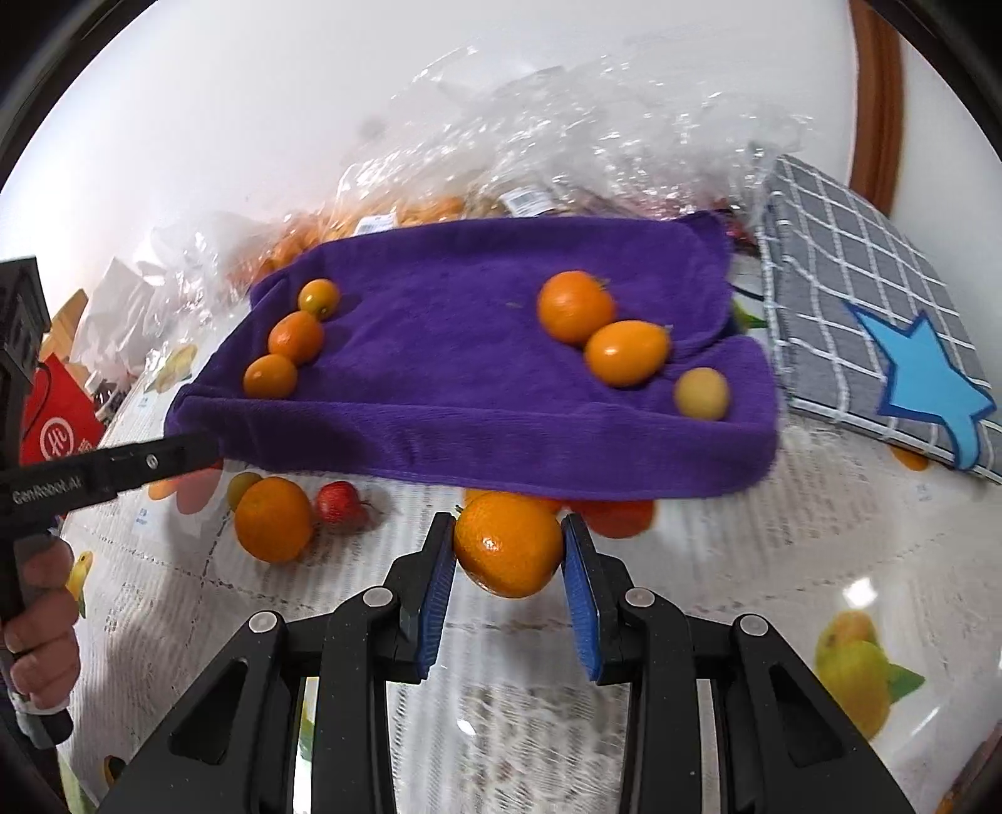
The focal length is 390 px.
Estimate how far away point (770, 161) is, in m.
0.202
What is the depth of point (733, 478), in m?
0.136
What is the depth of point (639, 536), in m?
0.145
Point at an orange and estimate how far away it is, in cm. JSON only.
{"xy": [509, 543], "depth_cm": 10.0}
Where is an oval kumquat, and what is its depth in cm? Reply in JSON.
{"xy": [627, 352], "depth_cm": 17.3}
